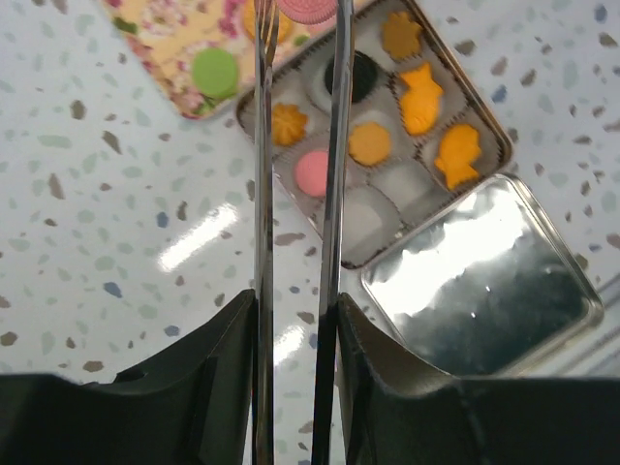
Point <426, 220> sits 13.0 inches from the camera.
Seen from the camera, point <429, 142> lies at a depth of 13.7 inches.
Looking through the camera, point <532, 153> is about 14.6 inches away.
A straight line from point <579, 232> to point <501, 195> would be 3.6 inches long.
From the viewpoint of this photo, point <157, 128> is 14.6 inches away.
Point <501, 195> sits 14.7 inches from the camera.
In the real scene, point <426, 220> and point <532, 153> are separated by 5.6 inches, point to point.
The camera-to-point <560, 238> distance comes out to 14.8 inches.
